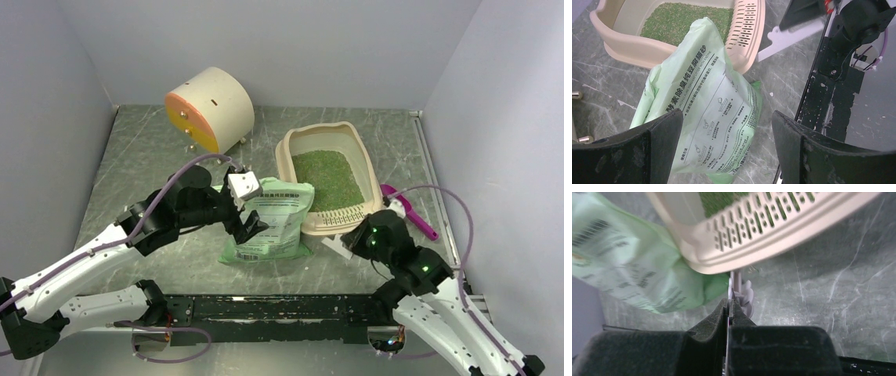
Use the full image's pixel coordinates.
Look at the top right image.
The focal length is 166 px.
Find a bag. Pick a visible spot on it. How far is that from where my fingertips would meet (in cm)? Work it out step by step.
Where the fingertips would meet: pixel (726, 112), depth ≈ 14.9 cm
Bag: pixel (706, 108), depth ≈ 26.9 cm
Ahead = object depth - fingertip depth = 26.9 - 14.9 = 12.0 cm
Right of the fingertips ≈ -3.8 cm
Down from the fingertips ≈ 0.7 cm
Distance = √(ahead² + right² + down²) = √(12.0² + (-3.8)² + 0.7²) = 12.6 cm
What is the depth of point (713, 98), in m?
0.27
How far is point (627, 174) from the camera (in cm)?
7.2
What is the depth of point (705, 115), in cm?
26.9
